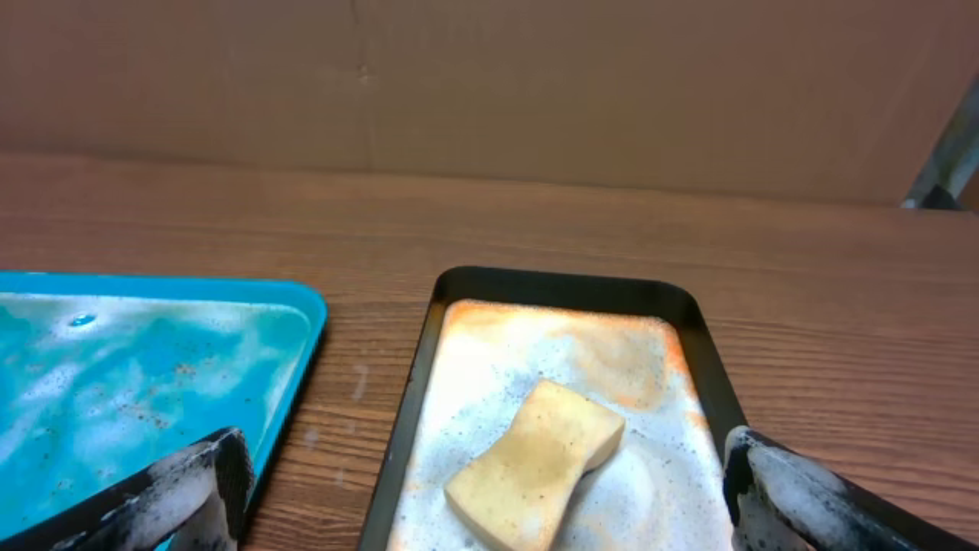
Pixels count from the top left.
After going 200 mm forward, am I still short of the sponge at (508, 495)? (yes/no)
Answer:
no
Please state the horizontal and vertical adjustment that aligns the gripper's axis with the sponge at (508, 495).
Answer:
0.011 m right, 0.119 m down
